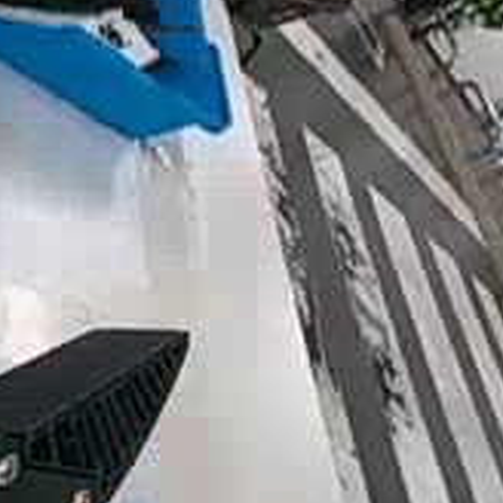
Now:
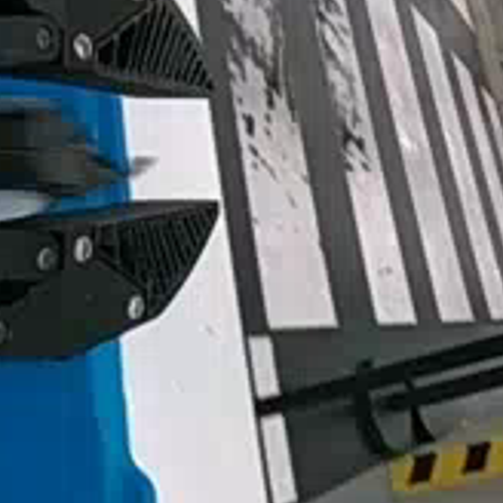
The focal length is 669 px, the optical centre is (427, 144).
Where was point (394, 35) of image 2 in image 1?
[419, 278]
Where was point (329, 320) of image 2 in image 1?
out of view
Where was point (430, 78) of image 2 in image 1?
[456, 310]
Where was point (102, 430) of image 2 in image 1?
out of view
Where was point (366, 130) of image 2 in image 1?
[405, 383]
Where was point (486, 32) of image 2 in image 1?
[498, 245]
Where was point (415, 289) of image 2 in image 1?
out of view
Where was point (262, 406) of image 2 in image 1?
out of view
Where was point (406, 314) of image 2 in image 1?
out of view
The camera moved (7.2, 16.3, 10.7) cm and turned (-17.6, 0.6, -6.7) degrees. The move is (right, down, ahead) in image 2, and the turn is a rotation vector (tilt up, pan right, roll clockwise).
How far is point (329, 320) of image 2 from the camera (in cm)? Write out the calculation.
Match in image 1: out of view, so can't triangulate
Depth by eye: about 216.3 cm
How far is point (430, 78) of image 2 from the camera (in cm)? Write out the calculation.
Match in image 1: (456, 310)
Lens distortion: small
With the camera's turn undone = (456, 310) rotated by (17.6, -0.6, 6.7) degrees = (441, 103)
Parallax in y = 103 - 78 = 25 px
Pixels from centre = 103 - 144 = -41 px
Depth = (focal length * move down - pixels from centre * move ahead) / parallax = (669 * 16.3 - (-41) * 10.7) / 25 = (10904.7 - (-438.7)) / 25 = 11343.4 / 25 = 453.7 cm
